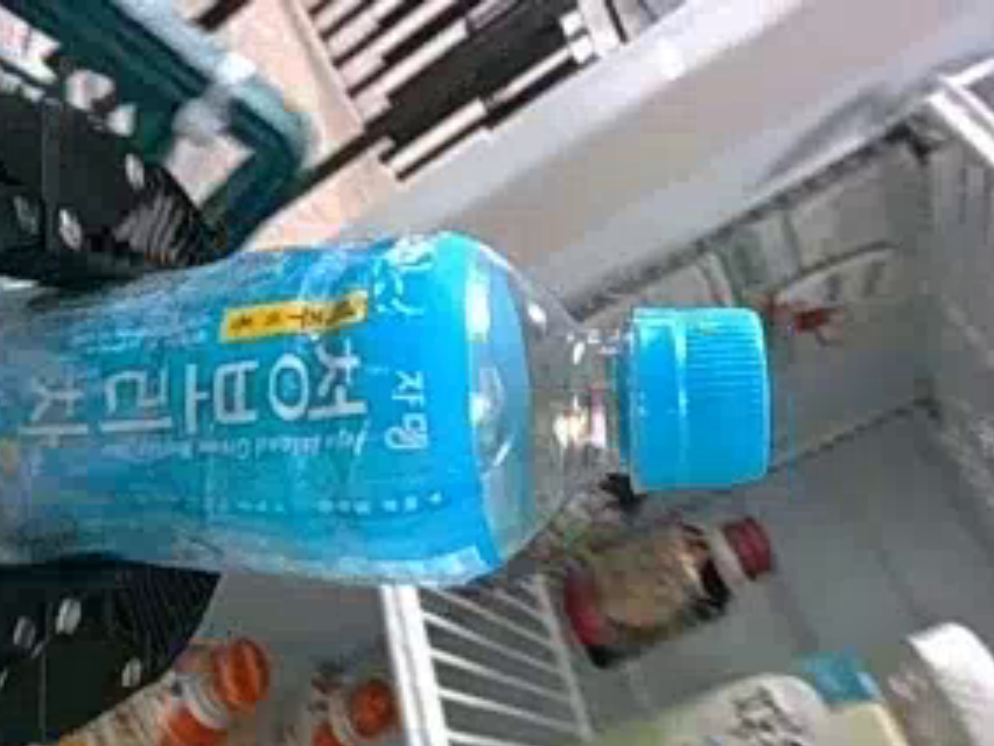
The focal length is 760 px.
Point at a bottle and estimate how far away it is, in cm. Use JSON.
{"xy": [327, 411], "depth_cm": 12.1}
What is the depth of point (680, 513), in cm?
59.6
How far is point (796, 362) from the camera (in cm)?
47.4
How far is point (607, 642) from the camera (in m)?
0.461
